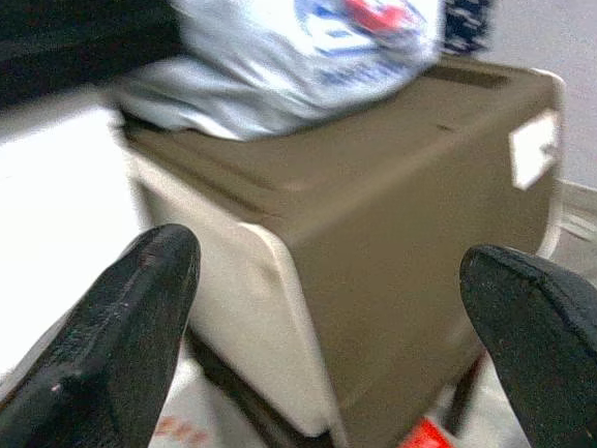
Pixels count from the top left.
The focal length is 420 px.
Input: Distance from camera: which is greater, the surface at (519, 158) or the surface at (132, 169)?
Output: surface at (519, 158)
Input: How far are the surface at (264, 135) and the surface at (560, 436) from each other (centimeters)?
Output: 35.0
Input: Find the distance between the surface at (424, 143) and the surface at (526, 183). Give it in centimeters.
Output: 16.7
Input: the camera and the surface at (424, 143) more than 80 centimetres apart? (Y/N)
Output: N
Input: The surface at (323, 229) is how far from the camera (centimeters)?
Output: 28.8
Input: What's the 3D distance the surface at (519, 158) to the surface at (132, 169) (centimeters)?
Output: 37.7
